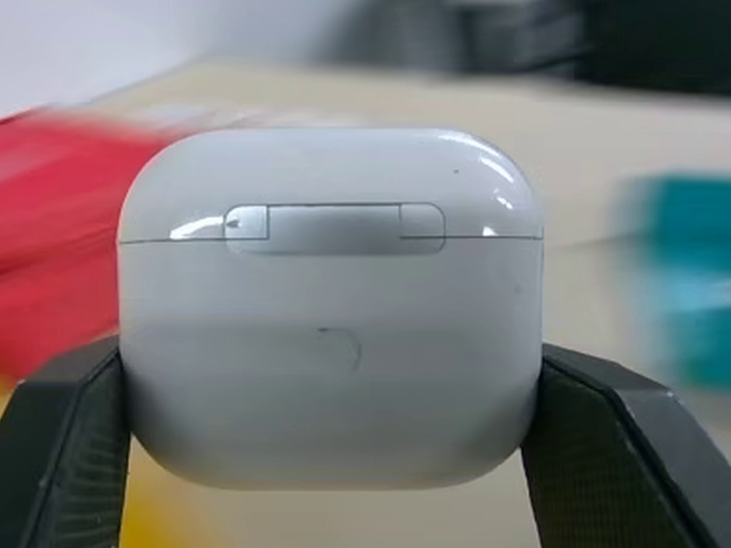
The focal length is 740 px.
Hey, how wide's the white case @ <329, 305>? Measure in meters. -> 0.050 m
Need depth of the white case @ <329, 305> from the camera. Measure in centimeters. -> 8.2 cm
